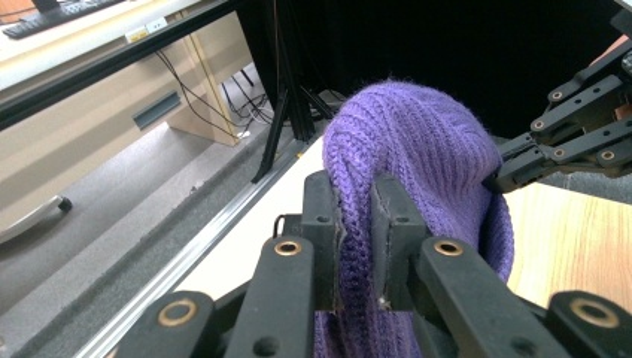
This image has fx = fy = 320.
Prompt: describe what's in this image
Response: A wrist-camera view of black gripper fingers pinching a purple knitted item over a light wood table, with a second black gripper holding it from the right and a desk with cables behind.

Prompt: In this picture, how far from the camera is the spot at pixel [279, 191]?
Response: ~518 mm.

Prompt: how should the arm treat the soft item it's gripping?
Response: Pinch gently, avoid snagging or overstretching

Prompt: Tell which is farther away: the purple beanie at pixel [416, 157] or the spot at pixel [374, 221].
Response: The purple beanie at pixel [416, 157].

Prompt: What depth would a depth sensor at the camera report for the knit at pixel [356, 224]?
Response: ~92 mm.

